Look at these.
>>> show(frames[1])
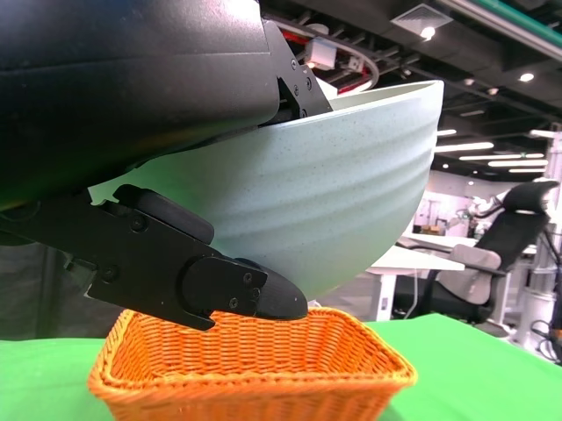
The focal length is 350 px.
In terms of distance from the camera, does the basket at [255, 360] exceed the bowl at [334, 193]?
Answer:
yep
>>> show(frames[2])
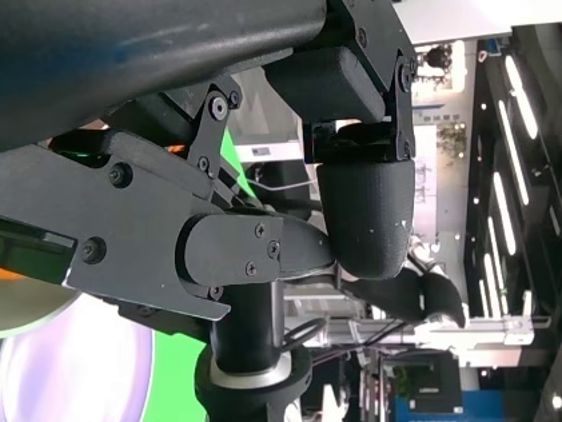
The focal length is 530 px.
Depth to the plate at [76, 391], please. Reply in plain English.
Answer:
Seen from the camera, the plate at [76, 391] lies at a depth of 45.3 cm.
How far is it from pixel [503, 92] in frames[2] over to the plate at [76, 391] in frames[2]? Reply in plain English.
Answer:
The real-world distance between pixel [503, 92] in frames[2] and the plate at [76, 391] in frames[2] is approximately 612.8 cm.
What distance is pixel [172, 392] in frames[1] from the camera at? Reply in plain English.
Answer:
By my estimate, pixel [172, 392] in frames[1] is 25.7 cm from the camera.
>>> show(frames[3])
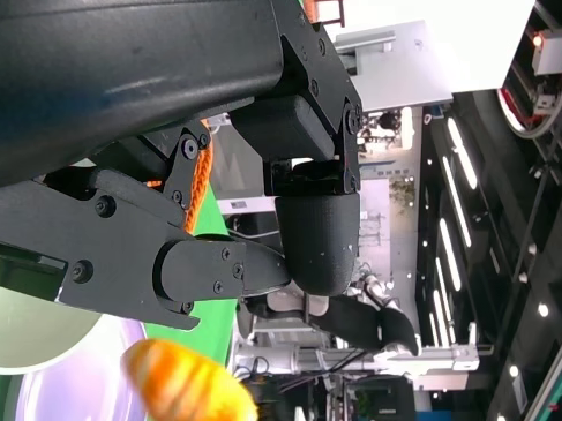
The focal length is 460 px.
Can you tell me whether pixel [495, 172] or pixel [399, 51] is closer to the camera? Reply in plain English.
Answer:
For pixel [495, 172] versus pixel [399, 51], closer to the camera is pixel [399, 51].
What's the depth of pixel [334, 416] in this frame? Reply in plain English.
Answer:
Pixel [334, 416] sits 338.3 cm from the camera.
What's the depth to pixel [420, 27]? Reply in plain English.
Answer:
Seen from the camera, pixel [420, 27] lies at a depth of 162.4 cm.
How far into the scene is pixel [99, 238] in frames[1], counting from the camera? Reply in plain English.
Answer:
The camera's distance to pixel [99, 238] in frames[1] comes out to 6.9 cm.
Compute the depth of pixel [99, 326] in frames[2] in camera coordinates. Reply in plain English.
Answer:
The range from the camera to pixel [99, 326] in frames[2] is 48.2 cm.
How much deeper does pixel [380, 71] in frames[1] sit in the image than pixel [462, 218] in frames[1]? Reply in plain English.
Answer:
Behind pixel [462, 218] in frames[1], at a greater camera distance, sits pixel [380, 71] in frames[1], by 289.0 cm.
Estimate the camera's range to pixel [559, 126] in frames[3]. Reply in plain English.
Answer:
Seen from the camera, pixel [559, 126] in frames[3] lies at a depth of 453.9 cm.
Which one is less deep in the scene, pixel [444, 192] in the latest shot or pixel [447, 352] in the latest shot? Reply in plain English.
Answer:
Between pixel [447, 352] in the latest shot and pixel [444, 192] in the latest shot, the nearer to the camera turns out to be pixel [447, 352] in the latest shot.
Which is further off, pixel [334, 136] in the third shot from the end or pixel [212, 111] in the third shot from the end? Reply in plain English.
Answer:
Comparing how far pixel [334, 136] in the third shot from the end and pixel [212, 111] in the third shot from the end are from the camera, the farther is pixel [334, 136] in the third shot from the end.
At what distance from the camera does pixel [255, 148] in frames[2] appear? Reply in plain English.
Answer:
The distance between the lens and pixel [255, 148] in frames[2] is 141.8 cm.
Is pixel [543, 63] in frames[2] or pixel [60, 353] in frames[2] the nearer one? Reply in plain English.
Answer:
Of pixel [60, 353] in frames[2] and pixel [543, 63] in frames[2], the one nearer the lens is pixel [60, 353] in frames[2].
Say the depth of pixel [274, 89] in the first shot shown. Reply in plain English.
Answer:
From the lens, pixel [274, 89] in the first shot shown is about 8.0 cm away.
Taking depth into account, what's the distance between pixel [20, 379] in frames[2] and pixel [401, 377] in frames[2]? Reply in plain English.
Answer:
Taking depth into account, pixel [20, 379] in frames[2] and pixel [401, 377] in frames[2] are 333.7 cm apart.
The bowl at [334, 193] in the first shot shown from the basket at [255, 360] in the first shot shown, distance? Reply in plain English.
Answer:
Measured in 3D, the distance from the bowl at [334, 193] in the first shot shown to the basket at [255, 360] in the first shot shown is 39.1 cm.
